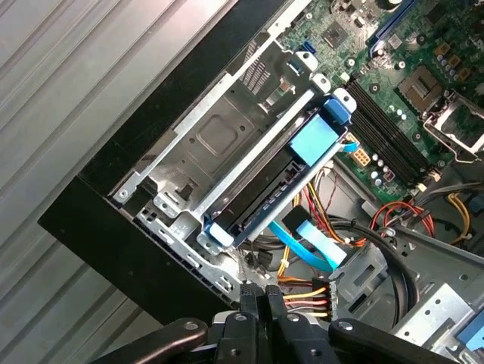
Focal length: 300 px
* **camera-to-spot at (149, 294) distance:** 173mm
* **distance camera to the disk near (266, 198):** 194mm
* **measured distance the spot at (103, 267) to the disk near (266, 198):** 105mm
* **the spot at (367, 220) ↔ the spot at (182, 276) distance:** 264mm
